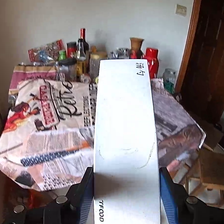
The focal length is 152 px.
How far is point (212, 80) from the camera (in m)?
1.599
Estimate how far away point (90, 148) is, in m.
0.426
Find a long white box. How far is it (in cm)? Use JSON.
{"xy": [125, 132], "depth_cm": 11.8}
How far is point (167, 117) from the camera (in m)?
0.567
